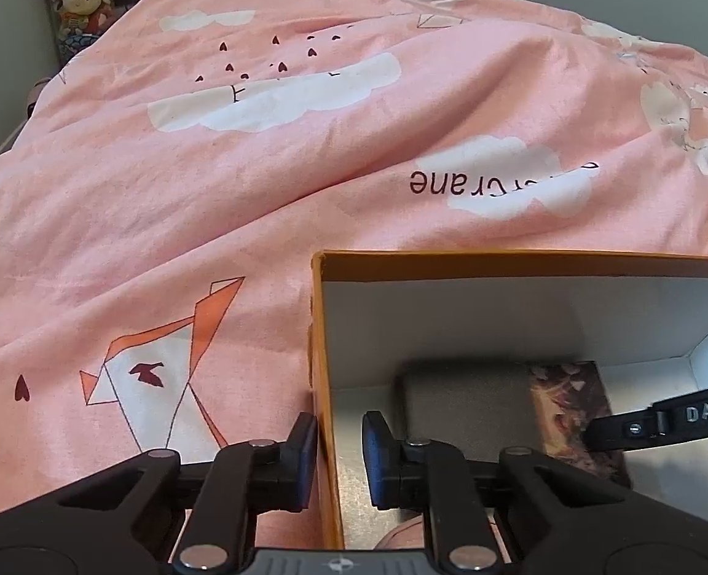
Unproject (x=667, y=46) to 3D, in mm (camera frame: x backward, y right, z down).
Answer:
(-824, 778, -611)

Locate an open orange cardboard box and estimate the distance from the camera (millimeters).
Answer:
(541,261), 185 millimeters

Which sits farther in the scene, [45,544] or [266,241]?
[266,241]

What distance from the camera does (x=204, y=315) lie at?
248 millimetres

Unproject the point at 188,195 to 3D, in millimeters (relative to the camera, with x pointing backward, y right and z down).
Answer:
(-270, -102, -59)

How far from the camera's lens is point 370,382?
244 millimetres

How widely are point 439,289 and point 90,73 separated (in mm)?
500

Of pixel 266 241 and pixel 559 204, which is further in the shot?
pixel 559 204

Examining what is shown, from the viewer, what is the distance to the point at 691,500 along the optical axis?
0.714 ft

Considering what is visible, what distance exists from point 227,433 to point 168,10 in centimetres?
65.6

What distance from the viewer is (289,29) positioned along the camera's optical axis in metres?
0.538

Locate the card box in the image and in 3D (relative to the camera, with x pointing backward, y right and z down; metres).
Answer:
[575, 419], at (-0.232, 0.126, 0.073)

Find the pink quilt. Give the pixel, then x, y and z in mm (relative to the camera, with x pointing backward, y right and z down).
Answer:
[214,198], at (-272, -85, -56)

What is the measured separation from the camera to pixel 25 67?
1201 mm

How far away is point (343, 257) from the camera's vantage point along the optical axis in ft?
0.558

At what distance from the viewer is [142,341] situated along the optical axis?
230 mm

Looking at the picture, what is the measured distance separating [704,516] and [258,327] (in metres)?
0.319

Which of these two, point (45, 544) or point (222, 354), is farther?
point (222, 354)

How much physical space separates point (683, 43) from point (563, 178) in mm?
2141

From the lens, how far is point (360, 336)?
210mm
